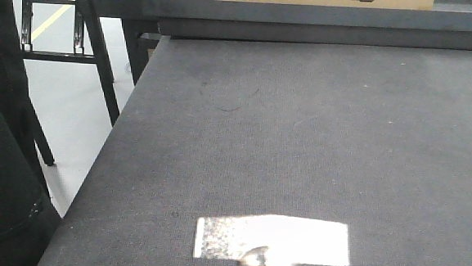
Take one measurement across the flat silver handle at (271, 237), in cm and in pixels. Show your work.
Actual span ≈ 1.3 cm
Edges: (271, 256), (273, 215)
Span in the image = √((273 − 271)² + (256 − 215)²) = 41 px
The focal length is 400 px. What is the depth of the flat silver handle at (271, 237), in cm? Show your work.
Depth = focal length × actual span ÷ span in the image = 400 × 1.3 ÷ 41 = 12.7 cm
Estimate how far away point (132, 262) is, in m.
0.429
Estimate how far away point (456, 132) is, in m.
0.623
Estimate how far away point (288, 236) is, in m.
0.122
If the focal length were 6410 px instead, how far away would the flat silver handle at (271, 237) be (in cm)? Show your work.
Depth = focal length × actual span ÷ span in the image = 6410 × 1.3 ÷ 41 = 203.2 cm
